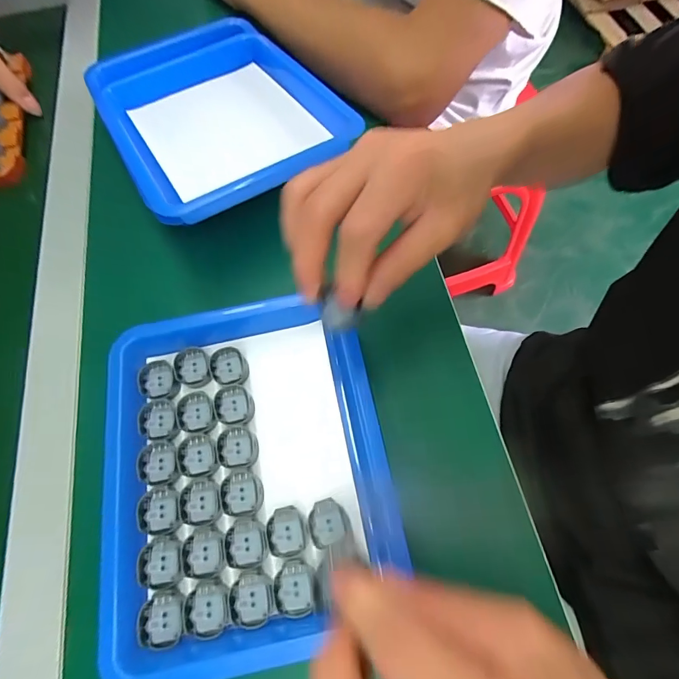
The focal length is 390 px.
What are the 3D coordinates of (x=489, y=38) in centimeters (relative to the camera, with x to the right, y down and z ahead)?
(13.0, -26.0, 33.8)

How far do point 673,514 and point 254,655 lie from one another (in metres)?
0.272

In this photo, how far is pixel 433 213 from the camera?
0.669 feet

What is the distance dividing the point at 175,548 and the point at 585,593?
1.040 feet

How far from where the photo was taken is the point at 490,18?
32.0 cm

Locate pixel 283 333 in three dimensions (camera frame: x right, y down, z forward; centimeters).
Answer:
(-4.3, -0.5, 30.7)

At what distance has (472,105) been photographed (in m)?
0.569

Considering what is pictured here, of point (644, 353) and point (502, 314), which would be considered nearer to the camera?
point (644, 353)

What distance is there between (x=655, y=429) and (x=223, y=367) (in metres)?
0.315

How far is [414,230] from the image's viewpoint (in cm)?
20.6

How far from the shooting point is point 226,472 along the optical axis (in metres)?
0.258

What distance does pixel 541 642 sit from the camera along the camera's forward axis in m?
0.135

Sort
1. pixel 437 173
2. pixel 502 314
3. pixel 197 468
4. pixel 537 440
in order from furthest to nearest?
pixel 502 314
pixel 537 440
pixel 197 468
pixel 437 173

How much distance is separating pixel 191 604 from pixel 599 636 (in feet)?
1.010

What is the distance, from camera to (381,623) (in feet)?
0.454

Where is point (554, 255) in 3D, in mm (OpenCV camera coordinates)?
(637, -250, 1154)

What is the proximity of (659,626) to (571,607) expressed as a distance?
0.186ft

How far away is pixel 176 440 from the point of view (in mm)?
271

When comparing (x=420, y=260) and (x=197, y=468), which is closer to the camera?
(x=420, y=260)

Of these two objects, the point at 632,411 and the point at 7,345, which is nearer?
the point at 632,411

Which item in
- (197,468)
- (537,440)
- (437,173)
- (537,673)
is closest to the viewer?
(537,673)

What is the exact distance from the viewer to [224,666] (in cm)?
20.8

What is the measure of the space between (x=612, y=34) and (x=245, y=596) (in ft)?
6.680
